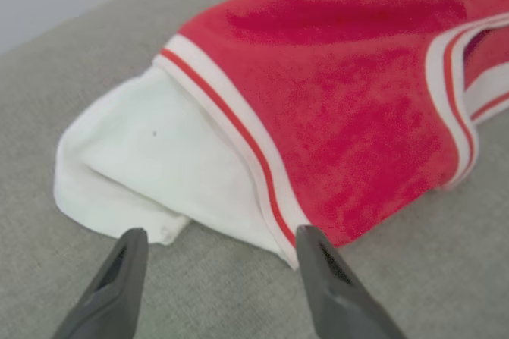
To fit around the white fabric @ 152,173, the fingers should spread 3.4 in.
The camera is separated from the white fabric @ 152,173 by 6.8 in.
